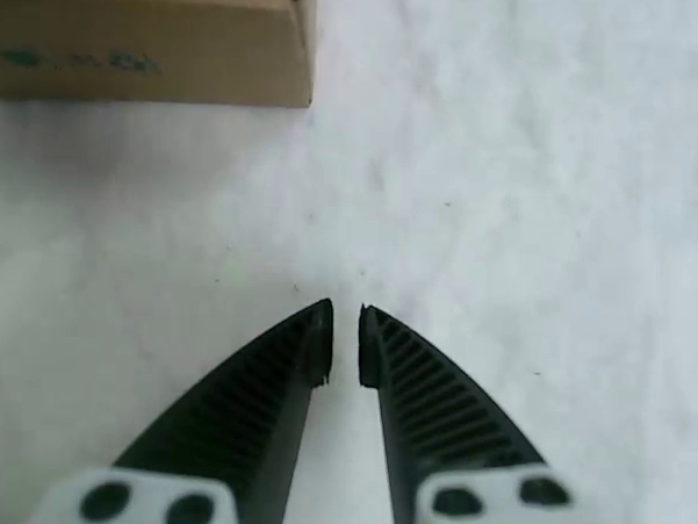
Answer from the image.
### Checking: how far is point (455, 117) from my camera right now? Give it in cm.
about 16.1 cm

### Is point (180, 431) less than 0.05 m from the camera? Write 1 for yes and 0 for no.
0

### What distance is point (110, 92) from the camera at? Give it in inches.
about 6.0 in

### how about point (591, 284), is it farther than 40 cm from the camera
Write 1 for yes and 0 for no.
0

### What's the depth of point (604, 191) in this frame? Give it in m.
about 0.159 m

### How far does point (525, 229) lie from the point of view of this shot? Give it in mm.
about 158 mm

